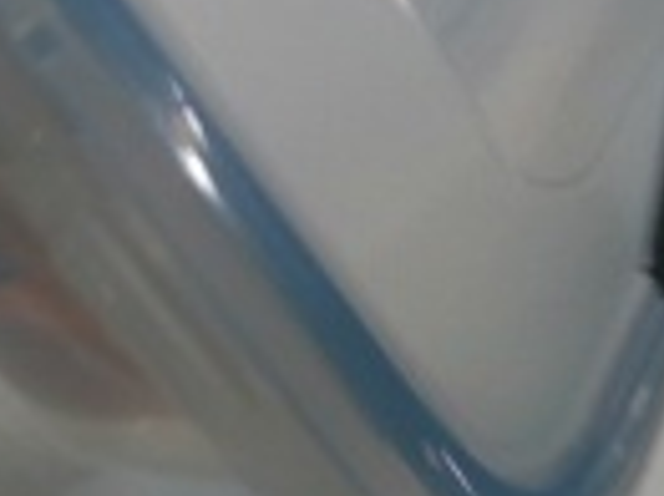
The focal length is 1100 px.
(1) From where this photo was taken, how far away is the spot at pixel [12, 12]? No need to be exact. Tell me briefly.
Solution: Maybe 0.08 m.
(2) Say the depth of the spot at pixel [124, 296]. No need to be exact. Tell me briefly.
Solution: Somewhere near 0.09 m.
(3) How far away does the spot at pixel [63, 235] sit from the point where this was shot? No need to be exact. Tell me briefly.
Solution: Depth: 0.09 m.
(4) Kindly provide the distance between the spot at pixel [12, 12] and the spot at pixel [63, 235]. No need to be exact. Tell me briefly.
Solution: Estimated: 0.02 m.
